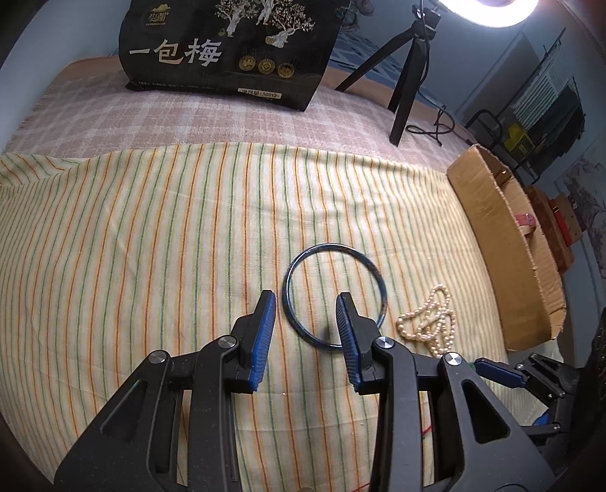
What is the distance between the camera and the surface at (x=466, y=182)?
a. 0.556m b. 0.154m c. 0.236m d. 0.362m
c
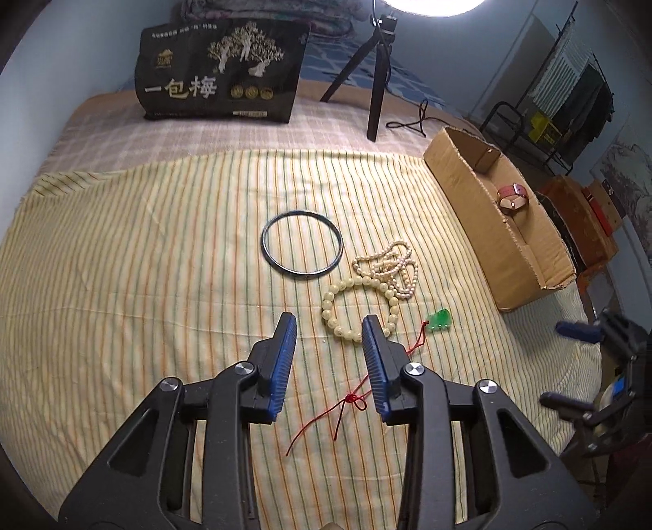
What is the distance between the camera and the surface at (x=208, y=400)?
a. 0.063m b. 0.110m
a
